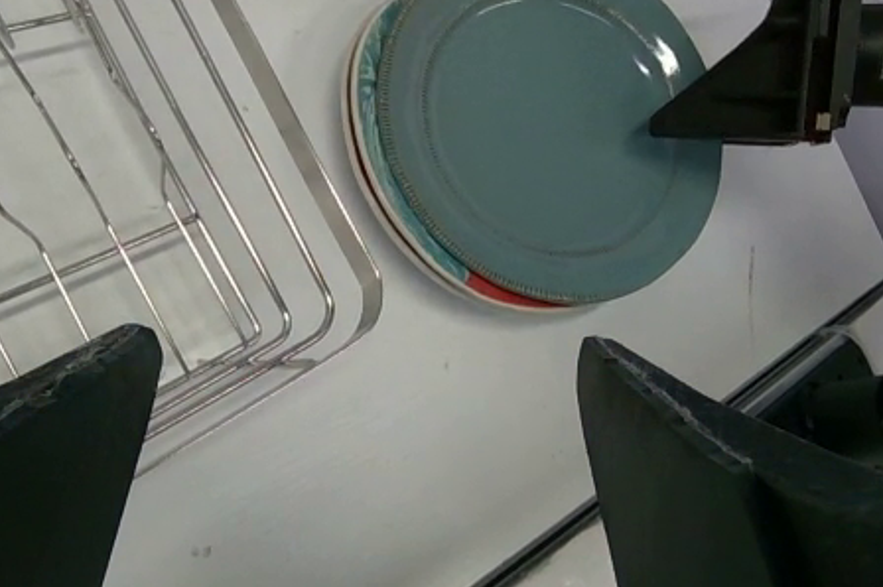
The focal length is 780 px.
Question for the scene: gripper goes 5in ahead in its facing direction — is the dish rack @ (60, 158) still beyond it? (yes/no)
yes
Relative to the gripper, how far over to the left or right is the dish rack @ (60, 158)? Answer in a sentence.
The horizontal offset in the image from the tool tip to the dish rack @ (60, 158) is 5.9in to the left.
